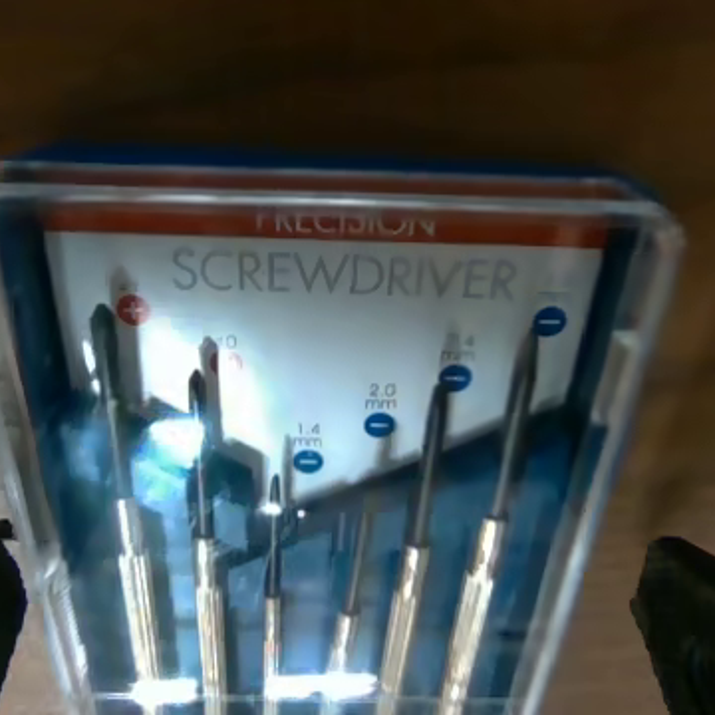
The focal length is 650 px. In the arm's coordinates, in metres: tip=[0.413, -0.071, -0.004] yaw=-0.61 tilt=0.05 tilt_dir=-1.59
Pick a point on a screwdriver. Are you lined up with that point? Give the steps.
Screwdriver: at (485, 557)
Where the gripper would land: (322, 578)
Error right in the picture ≈ 0.025 m
Error up in the picture ≈ 0.005 m
Picture right, in the arm's axes = (cos(yaw), sin(yaw)) = (cos(-0.61), sin(-0.61)) = (0.820, -0.573)
Picture up, in the arm's axes = (-sin(yaw), cos(yaw)) = (0.573, 0.820)
Move = error right · picture right + error up · picture up = 0.025 · (0.820, -0.573) + 0.005 · (0.573, 0.820) = (0.023, -0.010) m
Goal = tip + move = (0.413, -0.071) + (0.023, -0.010) = (0.436, -0.081) m
Distance to move = √(0.023² + (-0.010)²) = 0.025 m
Lined up (within 0.02 m)? 0.025 ≥ 0.02, so no
